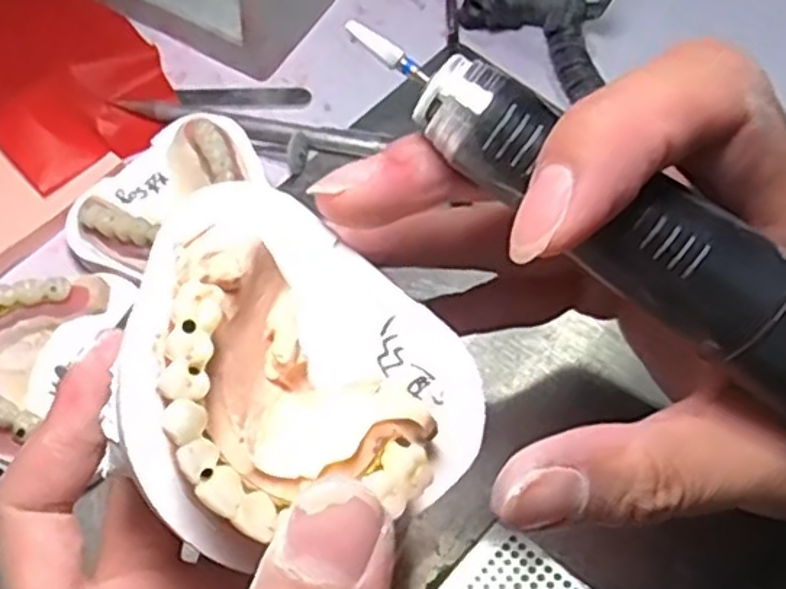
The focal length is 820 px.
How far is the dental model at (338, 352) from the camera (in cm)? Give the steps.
Opposite edges: (156, 236), (452, 486)
Actual span ≈ 7.7 cm
Apparent span = √((452 − 156)² + (486 − 236)²) = 387 px
Depth = focal length × actual span / apparent span = 820 × 7.7 / 387 = 16.3 cm
